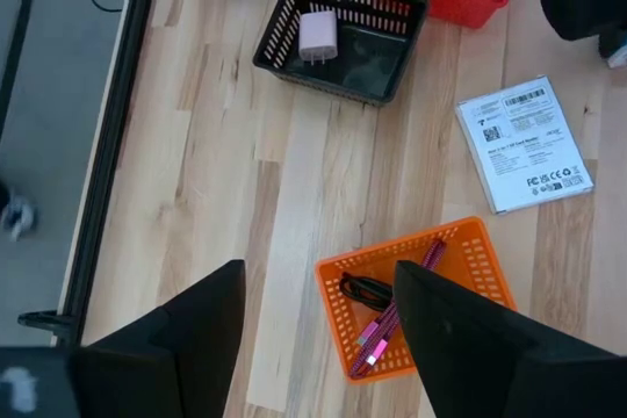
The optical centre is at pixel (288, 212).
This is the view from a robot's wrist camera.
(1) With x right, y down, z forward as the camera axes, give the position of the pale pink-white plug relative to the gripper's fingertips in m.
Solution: (0.024, -0.219, 0.308)
